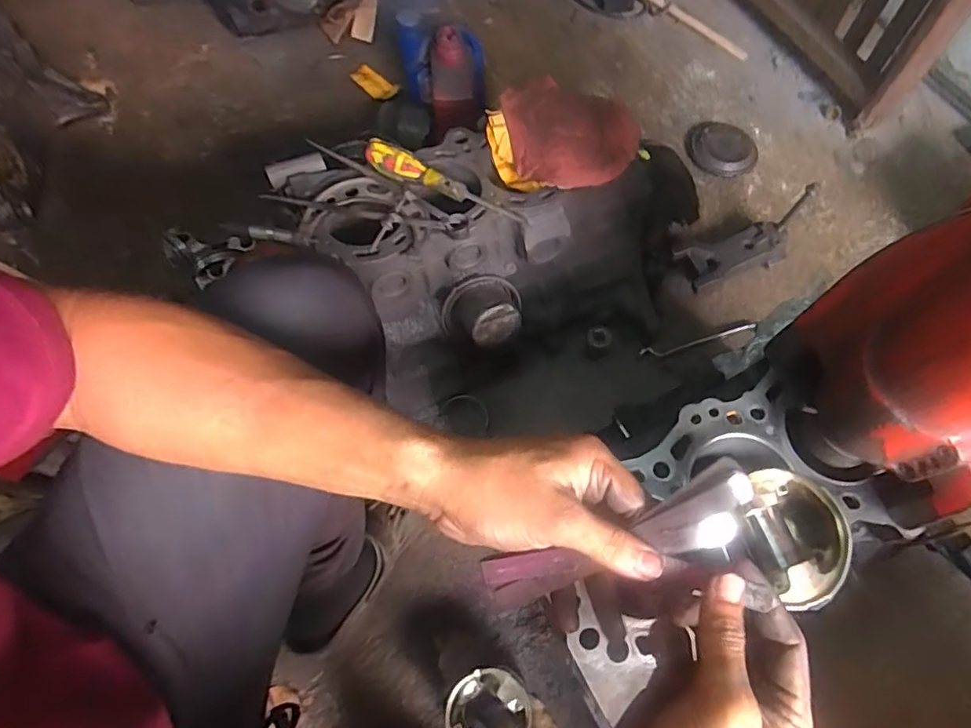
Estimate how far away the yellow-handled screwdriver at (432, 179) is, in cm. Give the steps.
Edges: (365, 149), (527, 224)
True size parallel to the image plane: about 20.0 cm
Size in the image = sqrt((527 - 365)^2 + (224 - 149)^2) = 179 px
Focal length: about 560 px
Depth = focal length * true size / size in the image = 560 * 20.0 / 179 = 62.6 cm
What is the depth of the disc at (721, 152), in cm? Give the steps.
Edges: (685, 149), (757, 149)
True size parallel to the image plane: about 13.6 cm
Size in the image = 757 - 685 = 72 px
Depth = focal length * true size / size in the image = 560 * 13.6 / 72 = 105.8 cm
